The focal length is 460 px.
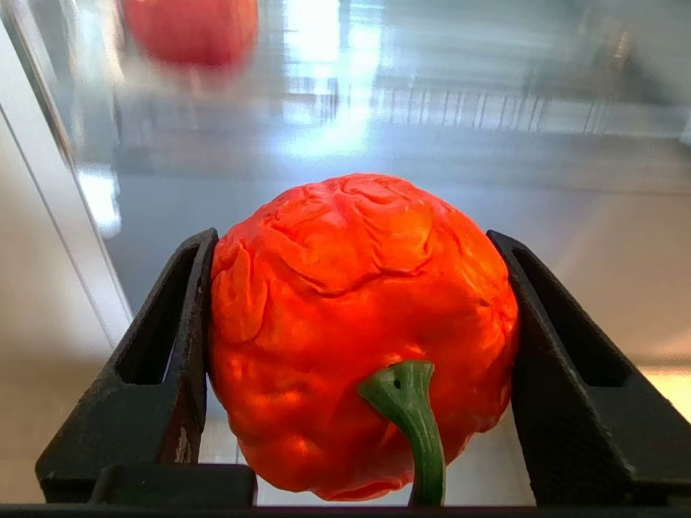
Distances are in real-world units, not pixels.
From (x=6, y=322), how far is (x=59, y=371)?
19.5cm

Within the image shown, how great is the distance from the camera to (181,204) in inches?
20.07

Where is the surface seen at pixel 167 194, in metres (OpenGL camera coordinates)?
(-0.195, 0.070, -0.497)

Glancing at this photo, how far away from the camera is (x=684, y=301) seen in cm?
93.0

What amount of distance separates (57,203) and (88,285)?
18.3cm

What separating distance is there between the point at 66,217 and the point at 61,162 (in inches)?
3.93

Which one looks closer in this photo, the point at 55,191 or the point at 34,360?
the point at 55,191

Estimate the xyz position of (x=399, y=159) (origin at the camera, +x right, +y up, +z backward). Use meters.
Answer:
(0.055, 0.105, -0.499)

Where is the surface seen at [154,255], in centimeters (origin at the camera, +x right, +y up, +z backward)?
(-24.0, 0.5, -57.1)

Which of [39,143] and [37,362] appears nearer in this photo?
[39,143]

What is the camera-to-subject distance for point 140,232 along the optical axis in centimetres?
53.7

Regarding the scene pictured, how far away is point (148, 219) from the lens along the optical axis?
524 mm

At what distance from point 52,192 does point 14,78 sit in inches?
6.36

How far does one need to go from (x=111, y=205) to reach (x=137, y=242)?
6.3cm

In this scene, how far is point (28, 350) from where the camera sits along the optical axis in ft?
2.821

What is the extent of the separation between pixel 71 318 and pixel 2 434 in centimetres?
34.6

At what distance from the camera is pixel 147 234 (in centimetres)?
54.0

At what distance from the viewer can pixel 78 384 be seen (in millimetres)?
980

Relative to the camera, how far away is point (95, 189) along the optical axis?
482 mm

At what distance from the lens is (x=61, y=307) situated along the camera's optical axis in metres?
0.768
